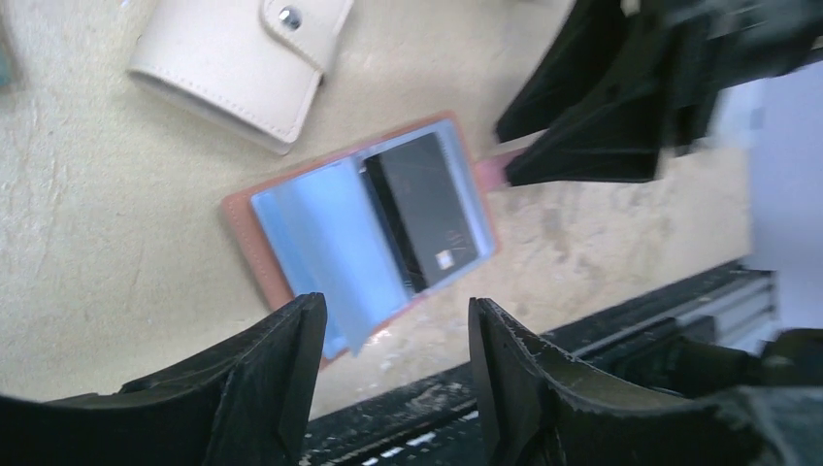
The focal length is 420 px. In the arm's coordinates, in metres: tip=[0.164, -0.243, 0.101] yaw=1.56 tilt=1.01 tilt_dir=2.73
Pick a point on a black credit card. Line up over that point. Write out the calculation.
Black credit card: at (427, 209)
Going straight down, the gripper lands at: (308, 286)
Gap right in the picture ≈ 0.066 m
Gap up in the picture ≈ 0.047 m
Picture right, in the arm's axes = (cos(yaw), sin(yaw)) = (cos(1.56), sin(1.56)) = (0.011, 1.000)
Picture up, in the arm's axes = (-sin(yaw), cos(yaw)) = (-1.000, 0.011)
Move = gap right * picture right + gap up * picture up = 0.066 * (0.011, 1.000) + 0.047 * (-1.000, 0.011) = (-0.046, 0.067) m
Goal = tip + move = (0.164, -0.243) + (-0.046, 0.067) = (0.118, -0.176) m
Distance to move = sqrt((-0.046)^2 + 0.067^2) = 0.081 m
Lined up already (within 0.02 m)? 0.081 >= 0.02, so no
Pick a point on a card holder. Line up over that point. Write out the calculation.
Card holder: at (247, 243)
Going straight down, the gripper lands at: (308, 286)
Gap right in the picture ≈ -0.034 m
Gap up in the picture ≈ 0.023 m
Picture right, in the arm's axes = (cos(yaw), sin(yaw)) = (cos(1.56), sin(1.56)) = (0.011, 1.000)
Picture up, in the arm's axes = (-sin(yaw), cos(yaw)) = (-1.000, 0.011)
Move = gap right * picture right + gap up * picture up = -0.034 * (0.011, 1.000) + 0.023 * (-1.000, 0.011) = (-0.023, -0.034) m
Goal = tip + move = (0.164, -0.243) + (-0.023, -0.034) = (0.141, -0.277) m
Distance to move = sqrt((-0.023)^2 + (-0.034)^2) = 0.041 m
Lined up already (within 0.02 m)? 0.041 >= 0.02, so no
